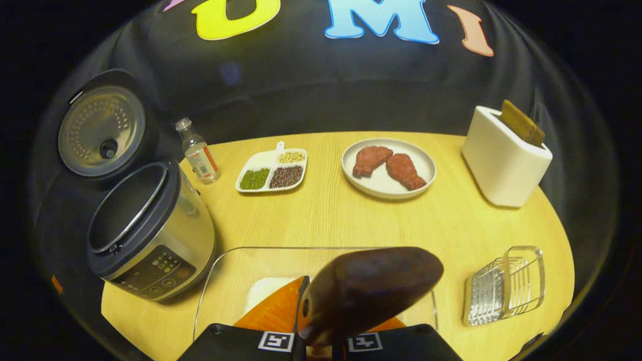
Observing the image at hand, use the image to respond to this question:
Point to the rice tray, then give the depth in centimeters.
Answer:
(215, 273), 24.0 centimeters

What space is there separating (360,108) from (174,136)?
2.443ft

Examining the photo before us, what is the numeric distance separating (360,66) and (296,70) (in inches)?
7.81

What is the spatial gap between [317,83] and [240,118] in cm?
29.6

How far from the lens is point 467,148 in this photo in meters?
0.402

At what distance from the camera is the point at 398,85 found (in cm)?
54.1

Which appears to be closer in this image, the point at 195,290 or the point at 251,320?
the point at 251,320

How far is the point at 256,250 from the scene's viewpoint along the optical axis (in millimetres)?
292

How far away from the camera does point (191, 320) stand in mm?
185

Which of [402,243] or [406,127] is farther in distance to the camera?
[406,127]

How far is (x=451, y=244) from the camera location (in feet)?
0.836

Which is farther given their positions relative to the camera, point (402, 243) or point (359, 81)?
point (359, 81)

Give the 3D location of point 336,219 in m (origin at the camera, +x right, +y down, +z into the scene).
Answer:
(0.027, 0.078, 0.337)

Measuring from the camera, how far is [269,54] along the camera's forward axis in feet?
1.556

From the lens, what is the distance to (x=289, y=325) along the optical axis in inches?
2.65

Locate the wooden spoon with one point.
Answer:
(371, 292)

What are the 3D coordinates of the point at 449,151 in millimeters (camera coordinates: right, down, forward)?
(378, -108, 484)

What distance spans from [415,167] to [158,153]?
3.317 ft

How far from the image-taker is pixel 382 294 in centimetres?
4.0
